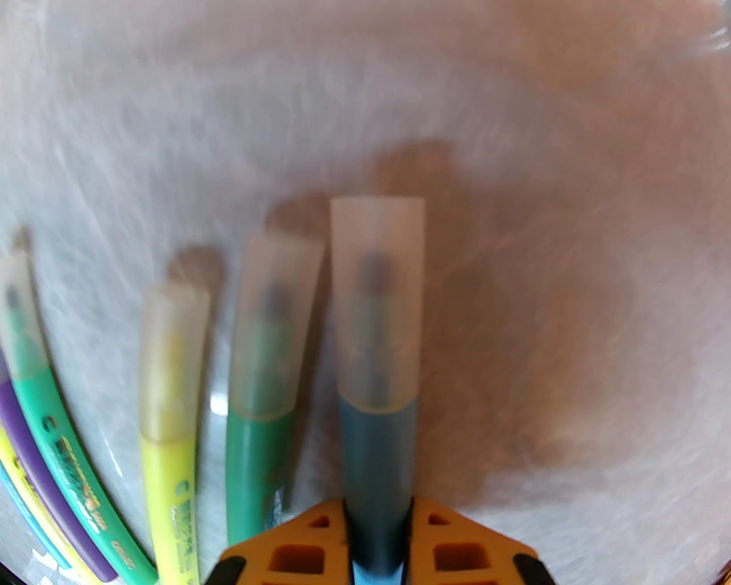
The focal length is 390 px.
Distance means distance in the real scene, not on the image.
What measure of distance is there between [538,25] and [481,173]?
1.75 inches

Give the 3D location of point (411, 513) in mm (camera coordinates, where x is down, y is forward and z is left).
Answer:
(46, 79, -10)

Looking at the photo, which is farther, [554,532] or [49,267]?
[554,532]

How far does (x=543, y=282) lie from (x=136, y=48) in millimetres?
116

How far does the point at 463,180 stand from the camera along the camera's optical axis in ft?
0.242

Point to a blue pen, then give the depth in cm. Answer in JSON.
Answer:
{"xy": [377, 451], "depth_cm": 6.7}

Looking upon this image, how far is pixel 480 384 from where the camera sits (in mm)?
85

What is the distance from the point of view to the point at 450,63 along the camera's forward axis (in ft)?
0.219

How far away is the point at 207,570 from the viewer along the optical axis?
0.347ft

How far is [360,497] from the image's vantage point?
7.2cm

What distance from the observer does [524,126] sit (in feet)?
0.231

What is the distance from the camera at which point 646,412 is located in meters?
0.090

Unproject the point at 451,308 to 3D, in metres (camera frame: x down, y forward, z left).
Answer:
(-0.001, 0.081, -0.017)

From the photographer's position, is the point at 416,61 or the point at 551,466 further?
the point at 551,466

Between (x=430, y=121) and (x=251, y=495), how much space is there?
9.1 centimetres

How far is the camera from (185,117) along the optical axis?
2.72 inches

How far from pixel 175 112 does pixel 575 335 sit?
0.108 m
